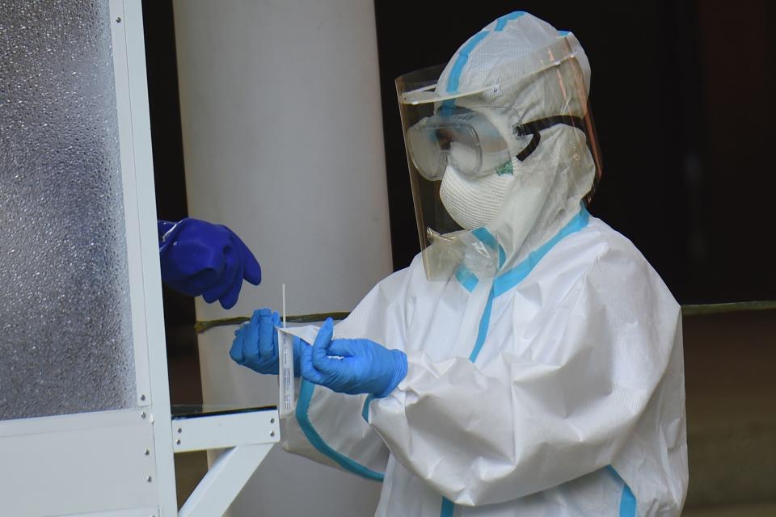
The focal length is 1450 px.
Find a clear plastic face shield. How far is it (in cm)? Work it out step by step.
Position in the image: (487, 141)
Edges: (415, 209), (575, 61)
Apparent size = sqrt((575 - 415)**2 + (209 - 61)**2) = 218 px
True size ~ 29.0 cm
Distance from the camera = focal length * true size / apparent size = 1450 * 29.0 / 218 = 192.9 cm
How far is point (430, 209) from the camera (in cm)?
198.9
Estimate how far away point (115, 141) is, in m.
1.621
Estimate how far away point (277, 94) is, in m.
2.441
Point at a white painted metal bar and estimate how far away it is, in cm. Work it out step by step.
Position in the image: (225, 430)
Edges: (172, 436), (278, 425)
Apparent size = sqrt((278 - 172)**2 + (436 - 425)**2) = 107 px
True size ~ 12.1 cm
Distance from the camera = focal length * true size / apparent size = 1450 * 12.1 / 107 = 164.0 cm
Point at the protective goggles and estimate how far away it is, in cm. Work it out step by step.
Position in the image: (471, 142)
Edges: (408, 149), (583, 129)
Apparent size = sqrt((583 - 408)**2 + (149 - 129)**2) = 176 px
True size ~ 23.4 cm
Distance from the camera = focal length * true size / apparent size = 1450 * 23.4 / 176 = 192.8 cm
